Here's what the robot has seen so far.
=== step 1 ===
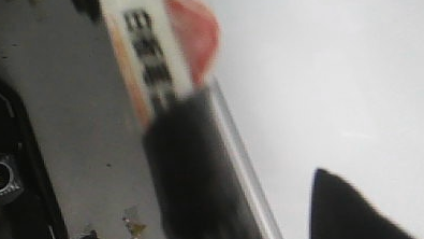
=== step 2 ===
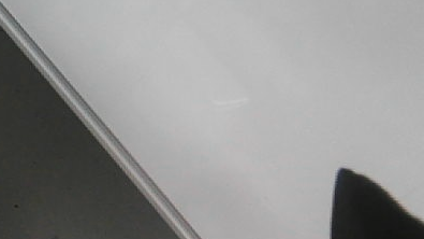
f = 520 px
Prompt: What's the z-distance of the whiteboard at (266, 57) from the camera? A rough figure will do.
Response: It's 348 mm away.

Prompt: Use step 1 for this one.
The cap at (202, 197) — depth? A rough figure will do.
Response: 104 mm or so.

